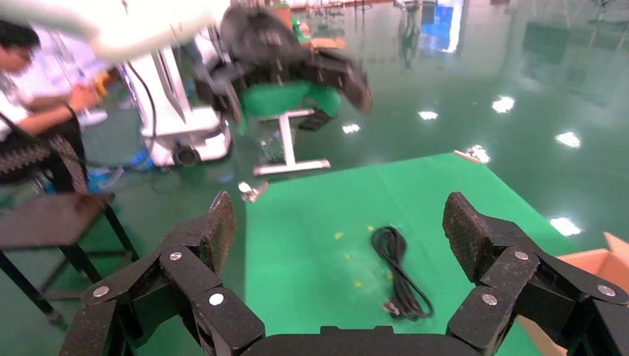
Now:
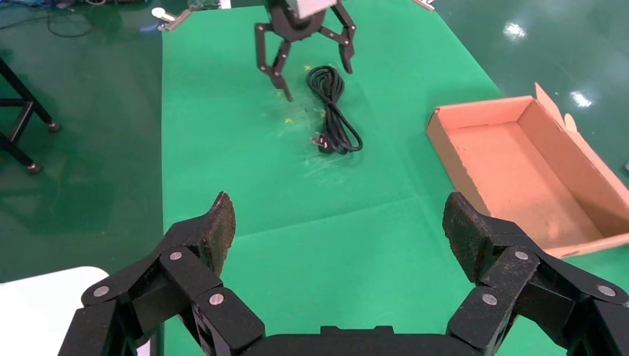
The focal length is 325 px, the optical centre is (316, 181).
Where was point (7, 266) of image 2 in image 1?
out of view
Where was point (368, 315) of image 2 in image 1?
out of view
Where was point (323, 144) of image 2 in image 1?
[395, 311]
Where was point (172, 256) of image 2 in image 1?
on the gripper
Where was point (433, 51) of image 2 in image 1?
[488, 202]
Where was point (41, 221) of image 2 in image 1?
out of view
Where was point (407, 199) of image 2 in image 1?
out of view
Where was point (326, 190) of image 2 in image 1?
out of view
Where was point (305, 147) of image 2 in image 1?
[377, 313]
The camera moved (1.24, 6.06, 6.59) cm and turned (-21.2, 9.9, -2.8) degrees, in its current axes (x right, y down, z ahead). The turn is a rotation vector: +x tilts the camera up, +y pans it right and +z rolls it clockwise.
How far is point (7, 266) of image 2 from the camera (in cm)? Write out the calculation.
Same point in image 1: out of view, so can't triangulate
Estimated depth ≈ 112.7 cm
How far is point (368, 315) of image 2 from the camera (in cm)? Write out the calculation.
Same point in image 1: out of view, so can't triangulate
Estimated depth ≈ 35.2 cm
